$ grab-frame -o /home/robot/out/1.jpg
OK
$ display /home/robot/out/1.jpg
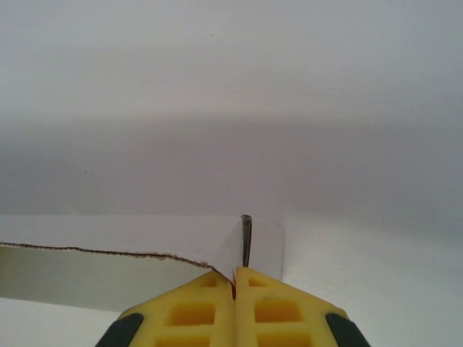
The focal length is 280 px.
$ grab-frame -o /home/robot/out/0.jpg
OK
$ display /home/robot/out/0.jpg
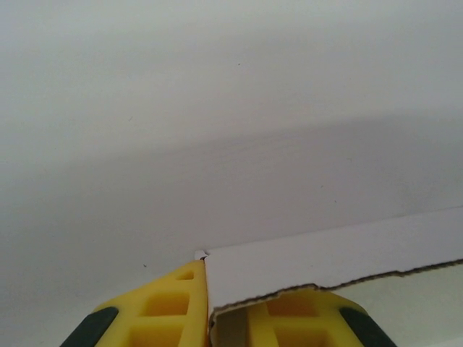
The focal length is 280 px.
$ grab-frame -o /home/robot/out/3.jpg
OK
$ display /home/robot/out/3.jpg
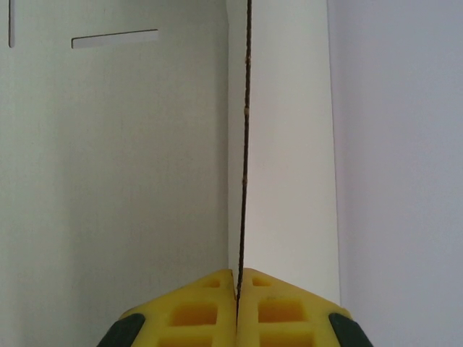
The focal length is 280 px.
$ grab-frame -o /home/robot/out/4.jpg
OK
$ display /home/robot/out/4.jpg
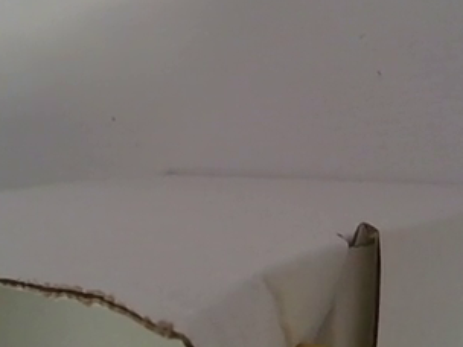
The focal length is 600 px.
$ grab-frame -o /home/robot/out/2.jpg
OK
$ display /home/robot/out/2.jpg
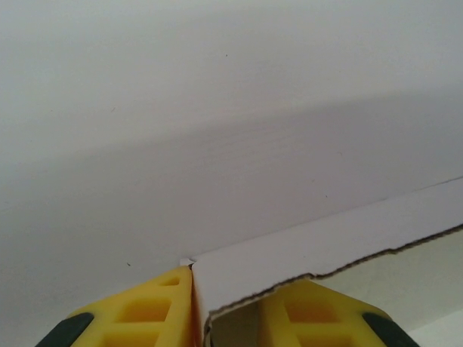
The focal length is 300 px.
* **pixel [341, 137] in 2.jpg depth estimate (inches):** 8.6
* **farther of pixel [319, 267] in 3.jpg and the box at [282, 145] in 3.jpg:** pixel [319, 267] in 3.jpg
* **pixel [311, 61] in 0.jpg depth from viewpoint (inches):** 8.9
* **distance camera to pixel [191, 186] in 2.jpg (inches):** 7.5
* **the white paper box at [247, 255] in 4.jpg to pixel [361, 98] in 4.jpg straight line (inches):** 4.7
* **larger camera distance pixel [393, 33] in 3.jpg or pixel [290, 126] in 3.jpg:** pixel [393, 33] in 3.jpg
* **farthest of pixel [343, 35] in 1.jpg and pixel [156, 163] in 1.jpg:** pixel [156, 163] in 1.jpg
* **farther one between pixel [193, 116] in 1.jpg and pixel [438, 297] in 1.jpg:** pixel [193, 116] in 1.jpg
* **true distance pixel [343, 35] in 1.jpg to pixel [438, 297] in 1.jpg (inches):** 7.2
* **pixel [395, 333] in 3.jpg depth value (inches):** 20.6
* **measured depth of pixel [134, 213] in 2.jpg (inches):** 7.1
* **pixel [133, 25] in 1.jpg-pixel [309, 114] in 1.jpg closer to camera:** pixel [309, 114] in 1.jpg
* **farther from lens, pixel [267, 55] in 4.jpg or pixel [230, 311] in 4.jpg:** pixel [267, 55] in 4.jpg
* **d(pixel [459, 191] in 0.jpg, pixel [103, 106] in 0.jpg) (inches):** 10.7
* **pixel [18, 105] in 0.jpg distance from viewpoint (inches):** 7.5
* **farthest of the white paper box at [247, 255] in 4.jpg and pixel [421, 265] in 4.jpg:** pixel [421, 265] in 4.jpg
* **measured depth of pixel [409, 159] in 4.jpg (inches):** 7.4
